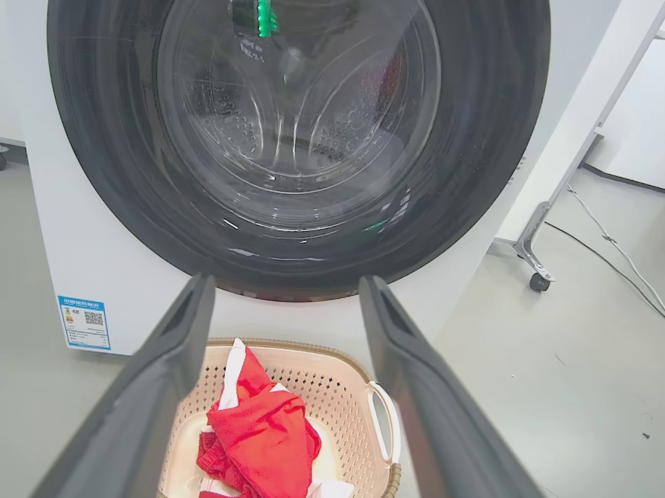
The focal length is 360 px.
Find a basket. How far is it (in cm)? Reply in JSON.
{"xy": [320, 374], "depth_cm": 49.0}
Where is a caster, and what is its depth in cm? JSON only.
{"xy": [539, 283], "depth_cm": 86.6}
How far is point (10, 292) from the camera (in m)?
0.621
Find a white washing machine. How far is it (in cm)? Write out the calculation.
Pixel: (281, 108)
Edge pixels: (30, 165), (518, 165)
Size in pixels = 518 - 30 = 488 px
True size ≈ 49.0 cm
Distance = focal length * true size / size in pixels = 360 * 49.0 / 488 = 36.1 cm
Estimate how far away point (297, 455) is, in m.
0.402
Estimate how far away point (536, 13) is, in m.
0.293
